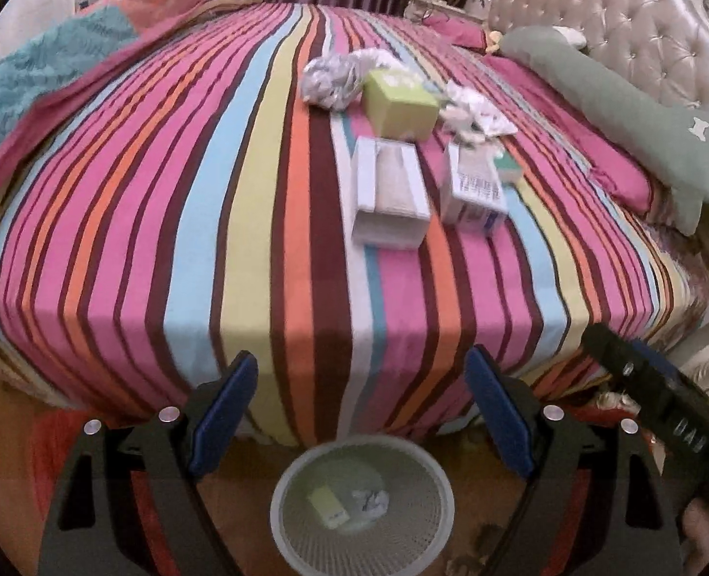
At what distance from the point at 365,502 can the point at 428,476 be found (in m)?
0.19

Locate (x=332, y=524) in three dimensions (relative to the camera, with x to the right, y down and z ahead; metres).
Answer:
(-0.043, 0.434, 0.424)

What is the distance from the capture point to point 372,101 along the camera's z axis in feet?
0.89

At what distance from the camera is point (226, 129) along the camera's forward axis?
9.54 inches

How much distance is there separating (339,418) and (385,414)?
0.04 m

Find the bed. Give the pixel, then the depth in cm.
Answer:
[190,253], 17.6 cm

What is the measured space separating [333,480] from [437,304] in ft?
1.54

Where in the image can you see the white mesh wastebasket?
(283, 507)

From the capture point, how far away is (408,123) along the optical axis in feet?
0.85

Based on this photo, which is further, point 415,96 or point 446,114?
point 446,114

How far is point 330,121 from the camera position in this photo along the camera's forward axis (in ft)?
0.90

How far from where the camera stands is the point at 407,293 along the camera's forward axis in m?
0.19

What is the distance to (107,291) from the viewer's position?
15.3cm

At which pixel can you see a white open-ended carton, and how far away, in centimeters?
(390, 194), 18.0 centimeters

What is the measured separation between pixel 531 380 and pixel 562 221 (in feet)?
0.59

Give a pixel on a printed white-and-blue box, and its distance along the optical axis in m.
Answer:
(475, 189), 0.205 m

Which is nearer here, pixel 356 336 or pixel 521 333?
pixel 356 336

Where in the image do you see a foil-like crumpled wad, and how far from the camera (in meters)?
(329,80), 0.257 meters

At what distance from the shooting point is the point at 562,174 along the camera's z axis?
1.098 ft

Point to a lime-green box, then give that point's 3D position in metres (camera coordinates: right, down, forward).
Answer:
(400,102), at (0.042, -0.172, 0.238)

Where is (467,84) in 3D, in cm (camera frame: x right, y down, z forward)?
(22.5, -40.6, 46.7)

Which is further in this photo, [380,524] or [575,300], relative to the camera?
[380,524]

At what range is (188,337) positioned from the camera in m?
0.16
